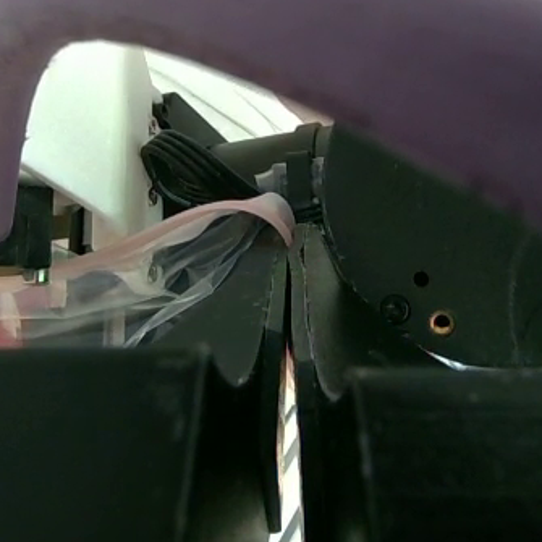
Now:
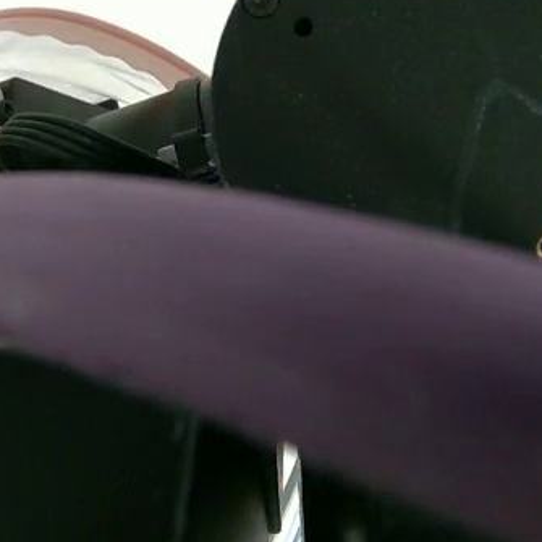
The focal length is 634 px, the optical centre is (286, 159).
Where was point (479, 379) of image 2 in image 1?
on the gripper
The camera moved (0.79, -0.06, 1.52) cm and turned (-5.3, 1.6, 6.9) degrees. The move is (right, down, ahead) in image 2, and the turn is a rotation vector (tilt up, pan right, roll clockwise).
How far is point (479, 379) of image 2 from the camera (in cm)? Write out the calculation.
Match in image 1: it moves with the camera, so can't triangulate
Depth by eye ≈ 3.3 cm
